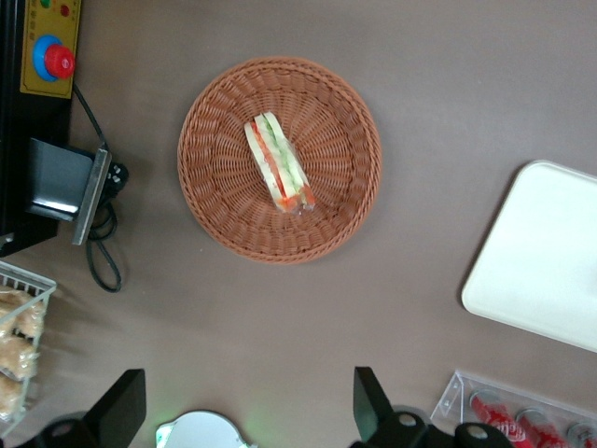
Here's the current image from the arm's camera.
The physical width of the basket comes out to 11.4 inches.
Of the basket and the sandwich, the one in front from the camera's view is the sandwich.
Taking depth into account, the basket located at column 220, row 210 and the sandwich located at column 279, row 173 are 5.7 inches apart.
